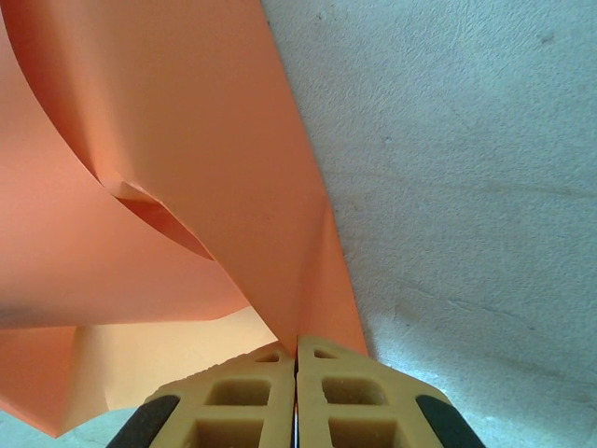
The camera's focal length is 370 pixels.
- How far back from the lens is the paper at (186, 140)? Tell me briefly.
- 7.4 centimetres, roughly.
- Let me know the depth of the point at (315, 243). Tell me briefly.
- Roughly 10.1 centimetres from the viewpoint.
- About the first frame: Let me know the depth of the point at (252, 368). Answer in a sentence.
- Its depth is about 7.4 centimetres.
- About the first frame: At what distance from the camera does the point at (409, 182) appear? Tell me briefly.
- Approximately 10.2 centimetres.
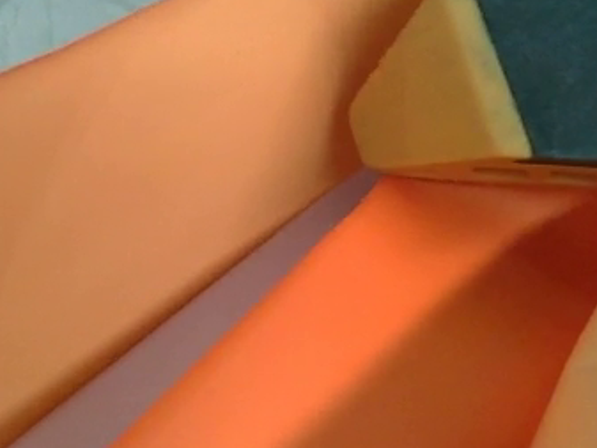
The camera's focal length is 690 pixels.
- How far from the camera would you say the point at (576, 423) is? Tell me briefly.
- About 9.3 centimetres from the camera.
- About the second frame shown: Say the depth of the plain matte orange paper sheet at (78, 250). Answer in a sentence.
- The plain matte orange paper sheet at (78, 250) sits about 9.6 centimetres away.
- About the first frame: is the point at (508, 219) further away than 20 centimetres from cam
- no
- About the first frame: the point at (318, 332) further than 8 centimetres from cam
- yes
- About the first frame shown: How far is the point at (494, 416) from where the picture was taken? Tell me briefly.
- Around 9.7 centimetres.
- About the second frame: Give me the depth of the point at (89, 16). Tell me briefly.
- Estimated at 44.9 centimetres.
